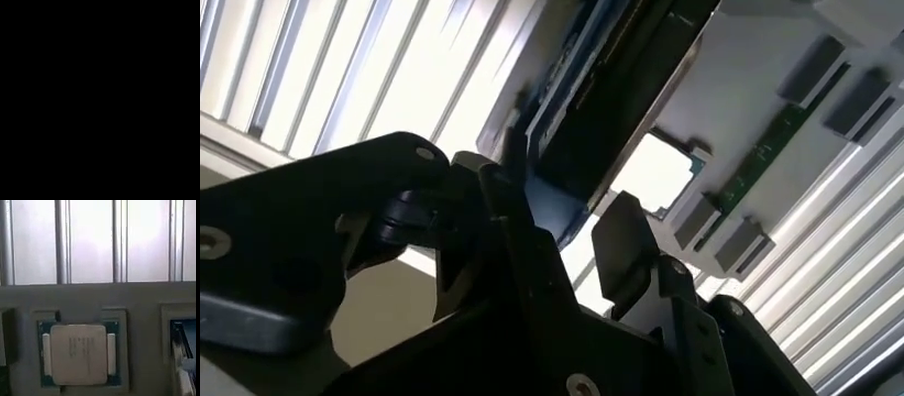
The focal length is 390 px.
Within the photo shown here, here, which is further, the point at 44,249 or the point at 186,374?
the point at 44,249

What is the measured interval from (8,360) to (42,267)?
0.220ft

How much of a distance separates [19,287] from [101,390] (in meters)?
0.092

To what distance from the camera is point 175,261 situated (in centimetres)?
27.3

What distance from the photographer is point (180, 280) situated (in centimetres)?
27.4

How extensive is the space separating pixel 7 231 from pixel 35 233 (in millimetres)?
20

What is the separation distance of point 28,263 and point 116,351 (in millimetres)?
87

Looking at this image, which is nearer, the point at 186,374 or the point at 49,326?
the point at 186,374

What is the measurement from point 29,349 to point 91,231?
0.305ft

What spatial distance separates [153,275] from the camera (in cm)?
27.6

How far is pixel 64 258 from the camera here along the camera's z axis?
11.18 inches

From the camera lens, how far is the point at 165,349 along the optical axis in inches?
10.57

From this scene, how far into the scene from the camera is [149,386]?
27.8cm

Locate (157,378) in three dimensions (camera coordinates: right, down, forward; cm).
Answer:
(4.3, 5.8, 27.6)

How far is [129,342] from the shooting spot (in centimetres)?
27.5

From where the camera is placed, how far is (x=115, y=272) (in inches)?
11.01

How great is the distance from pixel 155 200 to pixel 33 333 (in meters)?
0.124

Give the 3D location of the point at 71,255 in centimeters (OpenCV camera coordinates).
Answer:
(-1.7, -2.9, 28.2)

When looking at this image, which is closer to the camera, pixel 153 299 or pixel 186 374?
pixel 186 374

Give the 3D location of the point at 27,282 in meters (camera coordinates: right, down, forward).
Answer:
(-0.048, -0.010, 0.288)

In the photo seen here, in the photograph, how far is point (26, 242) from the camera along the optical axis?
0.934 feet
